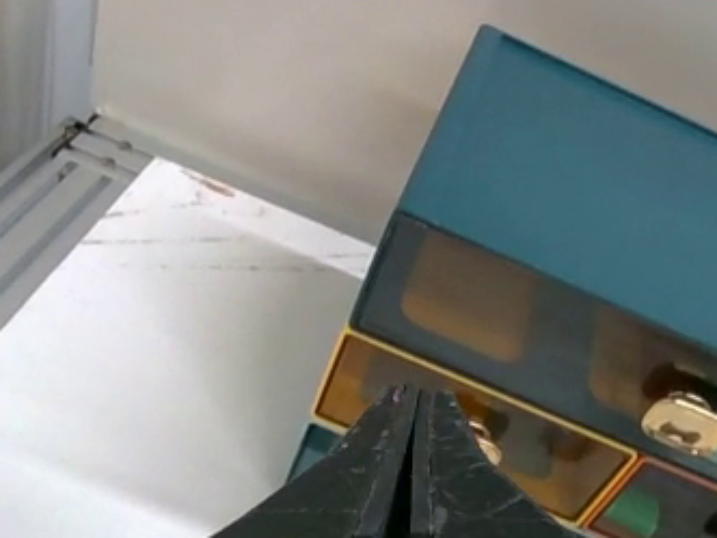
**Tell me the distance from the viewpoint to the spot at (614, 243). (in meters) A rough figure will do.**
roughly 0.40 meters

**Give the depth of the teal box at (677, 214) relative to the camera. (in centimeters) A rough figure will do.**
roughly 44 centimeters

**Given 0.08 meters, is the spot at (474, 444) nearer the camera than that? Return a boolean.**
false

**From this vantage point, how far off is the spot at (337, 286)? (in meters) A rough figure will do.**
roughly 0.67 meters

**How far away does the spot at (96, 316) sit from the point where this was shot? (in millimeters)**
roughly 582 millimeters

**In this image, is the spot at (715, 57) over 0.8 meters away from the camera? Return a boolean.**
false

